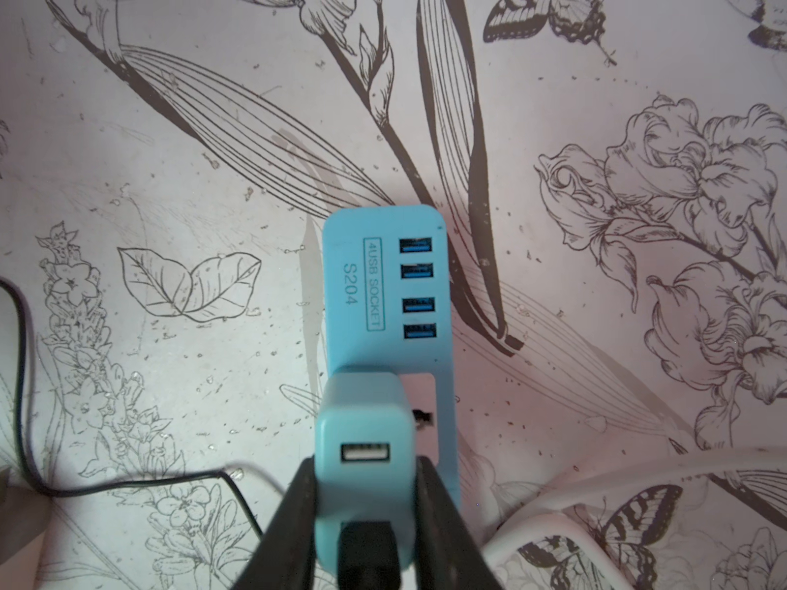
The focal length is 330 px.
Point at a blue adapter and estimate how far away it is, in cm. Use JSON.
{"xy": [364, 424], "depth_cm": 8.3}
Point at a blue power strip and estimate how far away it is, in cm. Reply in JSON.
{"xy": [386, 297], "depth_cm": 12.8}
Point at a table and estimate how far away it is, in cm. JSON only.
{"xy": [106, 153], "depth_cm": 15.6}
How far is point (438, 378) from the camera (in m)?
0.128
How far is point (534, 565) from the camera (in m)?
0.159
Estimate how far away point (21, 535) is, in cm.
13.7
